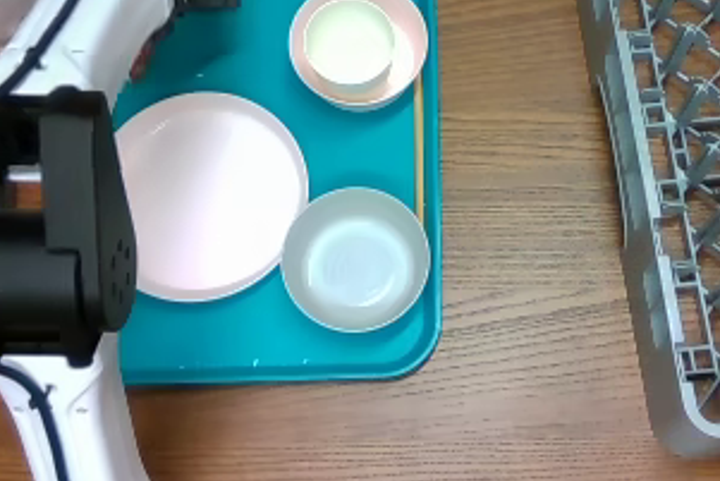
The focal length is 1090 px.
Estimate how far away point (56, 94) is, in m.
0.524
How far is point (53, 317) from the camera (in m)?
0.532
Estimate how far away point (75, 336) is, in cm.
53.9
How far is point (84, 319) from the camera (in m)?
0.536
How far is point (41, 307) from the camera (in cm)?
52.9
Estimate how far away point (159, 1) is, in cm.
67.2
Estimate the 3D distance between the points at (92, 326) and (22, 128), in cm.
10.4
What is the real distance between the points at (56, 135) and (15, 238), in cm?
6.1
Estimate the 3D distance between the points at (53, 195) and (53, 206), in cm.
0.6
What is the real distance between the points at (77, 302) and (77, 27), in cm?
14.9
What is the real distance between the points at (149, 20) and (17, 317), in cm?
20.8
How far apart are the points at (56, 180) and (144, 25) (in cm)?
16.7
